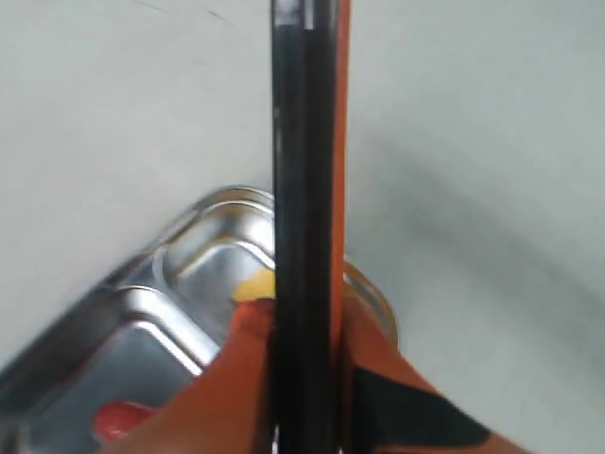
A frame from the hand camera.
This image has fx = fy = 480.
What's the camera depth reading for pixel (155, 219)?
A. 34.9 cm
B. 23.4 cm
A
Find the distance between pixel (46, 59) and the camera.
A. 360.6 cm
B. 37.8 cm
C. 80.1 cm
D. 170.0 cm
B
What's the 3D distance pixel (248, 71) to pixel (212, 215)?
A. 65.7 cm
B. 27.5 cm
C. 42.5 cm
D. 17.8 cm
D
Estimate how far from the lens pixel (212, 215) is.
A. 30.7 cm
B. 21.2 cm
A
From where this photo was taken, how far away is pixel (255, 92)?
A. 11.0 cm
B. 21.5 cm
C. 81.8 cm
D. 42.0 cm
D
